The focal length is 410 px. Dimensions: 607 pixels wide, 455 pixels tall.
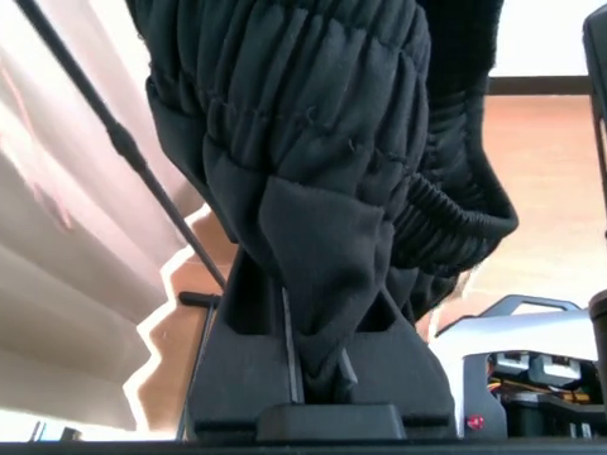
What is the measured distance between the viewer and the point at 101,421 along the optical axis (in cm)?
114.1

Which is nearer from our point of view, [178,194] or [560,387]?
[560,387]

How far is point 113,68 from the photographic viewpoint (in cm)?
87.6

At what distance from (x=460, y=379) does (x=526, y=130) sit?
1.045 metres

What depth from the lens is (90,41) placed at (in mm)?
793

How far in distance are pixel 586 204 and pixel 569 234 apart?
134mm

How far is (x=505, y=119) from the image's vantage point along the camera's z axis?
5.206 ft

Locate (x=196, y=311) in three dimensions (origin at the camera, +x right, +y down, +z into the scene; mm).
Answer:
(-358, 282, 1346)

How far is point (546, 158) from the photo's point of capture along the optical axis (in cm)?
147.7

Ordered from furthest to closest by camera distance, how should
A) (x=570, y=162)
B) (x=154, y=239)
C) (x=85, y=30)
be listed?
(x=570, y=162) > (x=154, y=239) > (x=85, y=30)

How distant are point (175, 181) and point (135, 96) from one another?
0.311m

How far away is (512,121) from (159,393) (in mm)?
1544

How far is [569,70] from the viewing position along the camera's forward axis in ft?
5.084

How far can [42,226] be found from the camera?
0.764 m

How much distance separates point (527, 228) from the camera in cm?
134.6

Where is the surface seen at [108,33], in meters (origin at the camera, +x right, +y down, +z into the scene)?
(-0.422, -0.421, 0.845)

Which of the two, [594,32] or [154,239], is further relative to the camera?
[154,239]

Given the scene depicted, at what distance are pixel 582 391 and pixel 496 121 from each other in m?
1.004

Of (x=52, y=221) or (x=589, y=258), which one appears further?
(x=589, y=258)

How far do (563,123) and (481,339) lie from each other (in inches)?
40.49

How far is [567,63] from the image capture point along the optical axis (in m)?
1.530

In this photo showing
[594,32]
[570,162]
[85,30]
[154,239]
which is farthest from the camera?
[570,162]

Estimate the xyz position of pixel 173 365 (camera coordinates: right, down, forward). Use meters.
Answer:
(-0.410, 0.439, 1.262)
